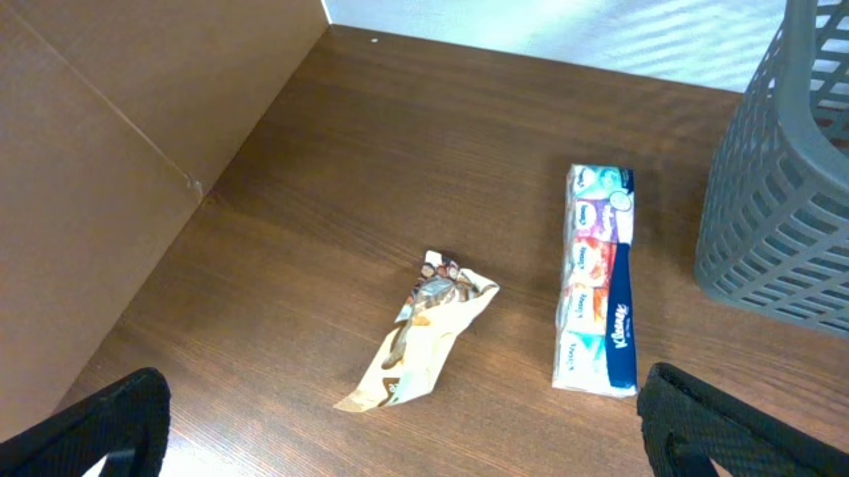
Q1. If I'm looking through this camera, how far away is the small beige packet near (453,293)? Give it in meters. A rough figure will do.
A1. 0.48

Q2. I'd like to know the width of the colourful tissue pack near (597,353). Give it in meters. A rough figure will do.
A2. 0.07

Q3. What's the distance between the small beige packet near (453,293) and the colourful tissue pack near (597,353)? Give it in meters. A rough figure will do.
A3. 0.16

